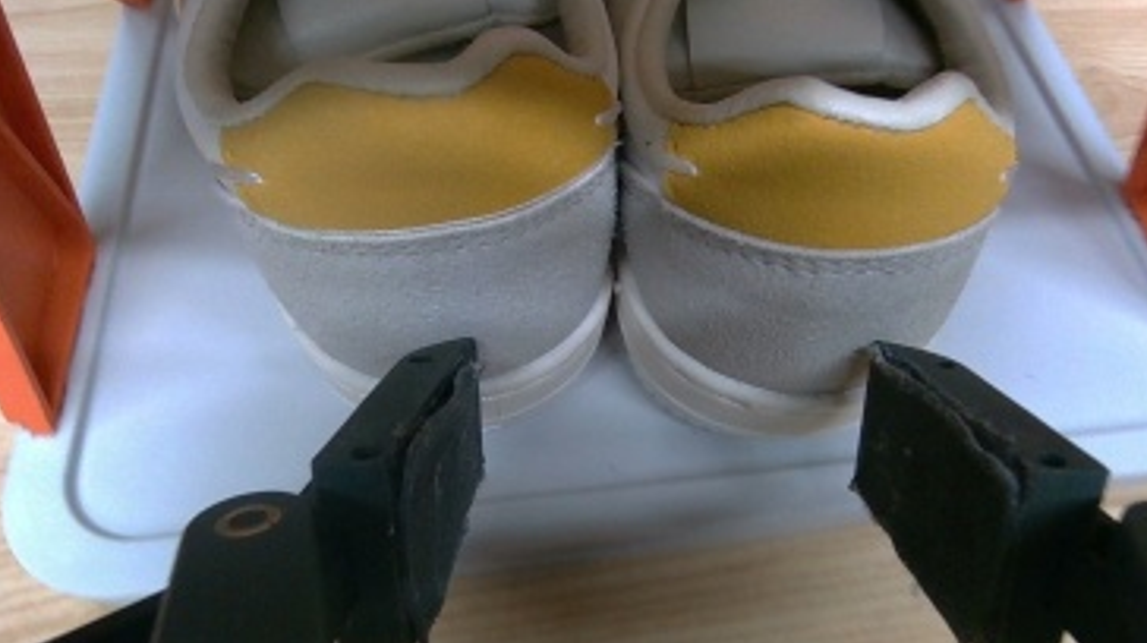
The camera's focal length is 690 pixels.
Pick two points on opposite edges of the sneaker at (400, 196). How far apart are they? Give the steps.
Actual span: about 4.9 cm
Edge pixels: (231, 196), (616, 196)
Apparent span = 616 - 231 = 385 px
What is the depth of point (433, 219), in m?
0.08
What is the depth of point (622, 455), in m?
0.13
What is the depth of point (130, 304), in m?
0.13
